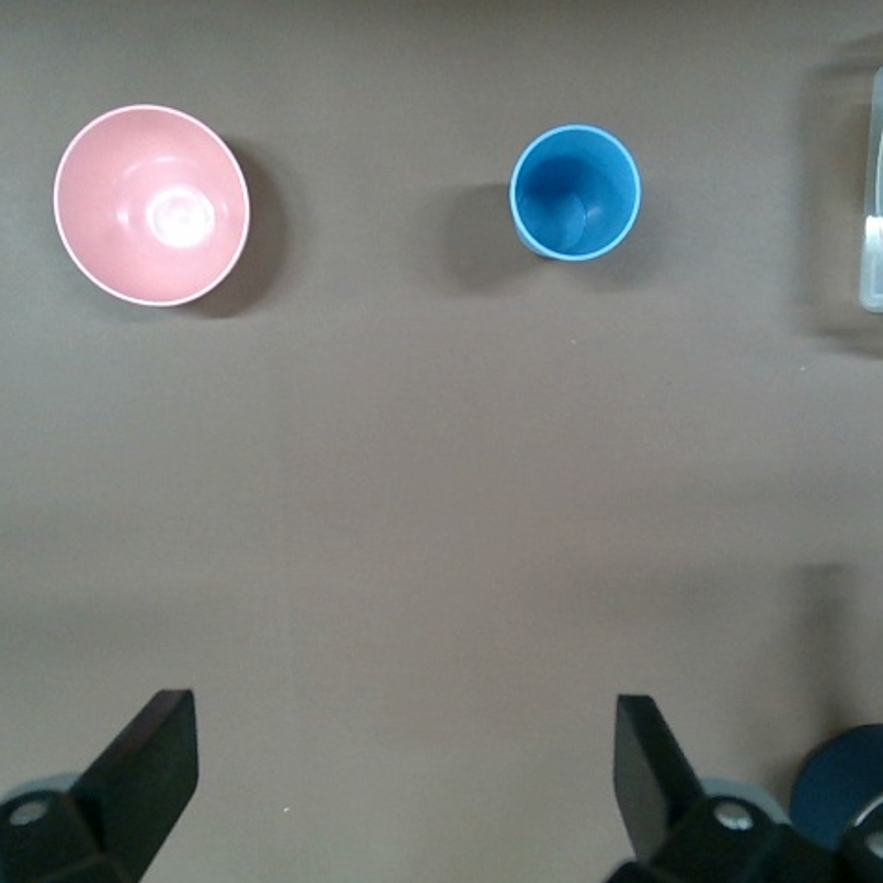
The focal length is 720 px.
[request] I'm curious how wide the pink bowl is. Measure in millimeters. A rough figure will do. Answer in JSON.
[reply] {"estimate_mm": 135}
